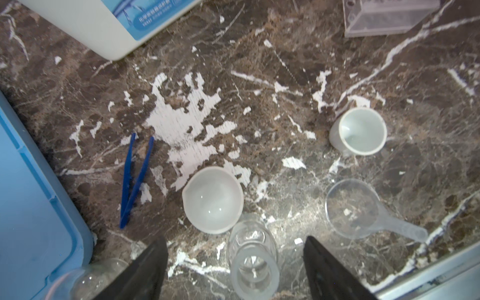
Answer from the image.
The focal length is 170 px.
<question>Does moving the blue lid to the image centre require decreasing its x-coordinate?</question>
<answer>no</answer>
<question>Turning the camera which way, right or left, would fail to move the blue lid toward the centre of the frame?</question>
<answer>right</answer>
